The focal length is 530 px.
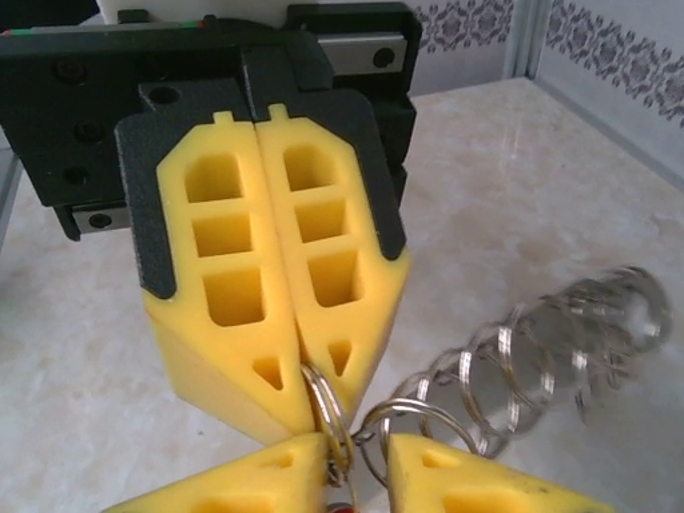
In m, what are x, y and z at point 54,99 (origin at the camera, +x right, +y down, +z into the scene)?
(-0.062, -0.034, 0.115)

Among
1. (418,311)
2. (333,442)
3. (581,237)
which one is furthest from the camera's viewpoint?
(581,237)

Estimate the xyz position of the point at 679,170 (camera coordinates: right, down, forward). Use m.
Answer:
(0.394, -0.101, 0.597)

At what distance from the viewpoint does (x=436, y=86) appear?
2.710 ft

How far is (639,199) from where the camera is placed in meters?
0.549

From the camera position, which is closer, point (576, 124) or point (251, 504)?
point (251, 504)

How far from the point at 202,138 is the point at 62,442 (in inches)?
14.13

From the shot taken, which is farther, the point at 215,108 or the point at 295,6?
the point at 295,6

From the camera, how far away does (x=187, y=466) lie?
358 millimetres

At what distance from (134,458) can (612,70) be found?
69.5cm

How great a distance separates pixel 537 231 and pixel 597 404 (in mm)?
197

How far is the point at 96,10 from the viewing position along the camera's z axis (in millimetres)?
199

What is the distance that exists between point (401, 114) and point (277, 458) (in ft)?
0.339

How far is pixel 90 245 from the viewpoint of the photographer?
21.37 inches

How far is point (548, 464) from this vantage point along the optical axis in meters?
0.344

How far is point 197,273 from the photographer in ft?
0.308

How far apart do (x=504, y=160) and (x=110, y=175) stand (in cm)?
55.3

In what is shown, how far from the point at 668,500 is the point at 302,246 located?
0.344 meters

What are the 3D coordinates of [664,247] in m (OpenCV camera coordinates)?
(0.310, -0.008, 0.492)

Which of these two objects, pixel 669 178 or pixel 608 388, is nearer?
pixel 608 388

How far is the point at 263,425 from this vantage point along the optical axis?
95mm

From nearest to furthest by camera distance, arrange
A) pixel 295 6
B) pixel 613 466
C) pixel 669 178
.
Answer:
pixel 295 6
pixel 613 466
pixel 669 178

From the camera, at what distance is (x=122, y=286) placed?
495mm
